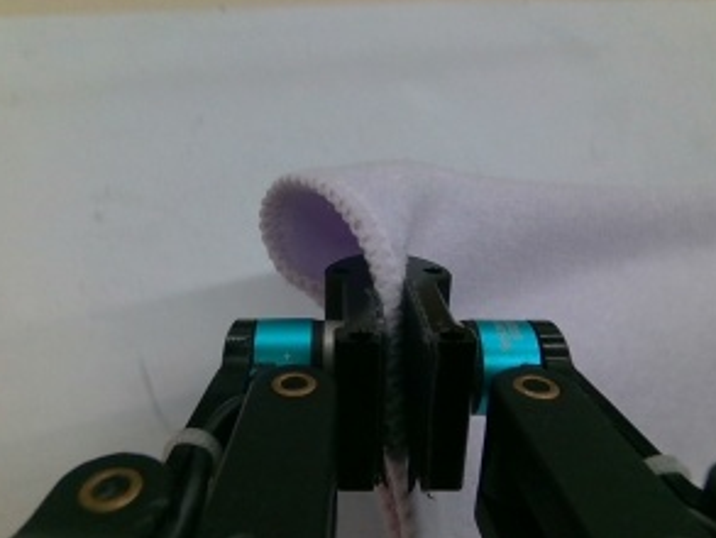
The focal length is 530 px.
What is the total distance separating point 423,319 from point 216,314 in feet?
0.297

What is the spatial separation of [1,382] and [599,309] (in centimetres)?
18.7

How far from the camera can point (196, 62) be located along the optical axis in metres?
0.239

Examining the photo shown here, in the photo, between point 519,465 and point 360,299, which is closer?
point 519,465

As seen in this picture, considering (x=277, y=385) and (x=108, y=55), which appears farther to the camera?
(x=108, y=55)

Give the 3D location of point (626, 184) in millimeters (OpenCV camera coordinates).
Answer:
(119, -37, 242)

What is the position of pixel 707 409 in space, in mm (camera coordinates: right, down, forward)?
(110, 44, 171)

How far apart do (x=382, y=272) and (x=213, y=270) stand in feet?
0.288

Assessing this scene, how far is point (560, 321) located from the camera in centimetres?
18.2

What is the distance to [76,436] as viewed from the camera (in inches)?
4.99

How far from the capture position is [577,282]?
0.195m

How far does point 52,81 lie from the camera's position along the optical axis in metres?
0.211

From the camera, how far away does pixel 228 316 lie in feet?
0.517

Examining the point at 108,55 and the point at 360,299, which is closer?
the point at 360,299

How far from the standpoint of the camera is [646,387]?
6.78 inches

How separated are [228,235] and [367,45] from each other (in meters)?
0.153

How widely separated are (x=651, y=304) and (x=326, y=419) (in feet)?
0.558

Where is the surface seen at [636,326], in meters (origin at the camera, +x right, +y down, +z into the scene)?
(0.096, 0.020, 0.187)

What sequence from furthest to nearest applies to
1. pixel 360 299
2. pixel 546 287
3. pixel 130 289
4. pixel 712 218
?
pixel 712 218
pixel 546 287
pixel 130 289
pixel 360 299

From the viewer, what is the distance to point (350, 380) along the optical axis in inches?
3.14

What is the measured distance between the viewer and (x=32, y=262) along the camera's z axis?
155 millimetres

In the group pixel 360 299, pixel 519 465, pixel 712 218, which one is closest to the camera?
pixel 519 465

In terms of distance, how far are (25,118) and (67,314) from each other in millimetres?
95
